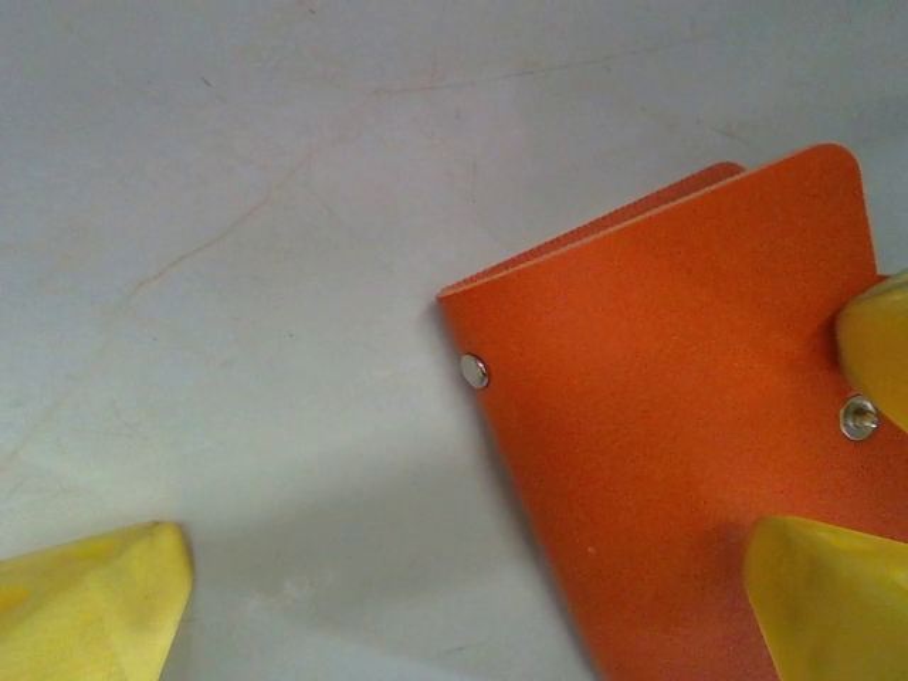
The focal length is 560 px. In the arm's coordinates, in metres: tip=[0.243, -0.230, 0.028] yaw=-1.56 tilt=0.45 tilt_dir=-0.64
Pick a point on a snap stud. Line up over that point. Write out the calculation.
Snap stud: pixel (474, 372)
Going straight down, the gripper lands at: (445, 518)
Error right in the image ~ 0.003 m
Error up in the image ~ 0.029 m
Image right, in the arm's axes = (cos(yaw), sin(yaw)) = (cos(-1.56), sin(-1.56)) = (0.011, -1.000)
Image up, in the arm's axes = (-sin(yaw), cos(yaw)) = (1.000, 0.011)
Move = error right * image right + error up * image up = 0.003 * (0.011, -1.000) + 0.029 * (1.000, 0.011) = (0.029, -0.003) m
Goal = tip + move = (0.243, -0.230) + (0.029, -0.003) = (0.272, -0.233) m
Length of the move = sqrt(0.029**2 + (-0.003)**2) = 0.029 m
Lined up to begin with (within 0.02 m)? 0.029 >= 0.02, so no
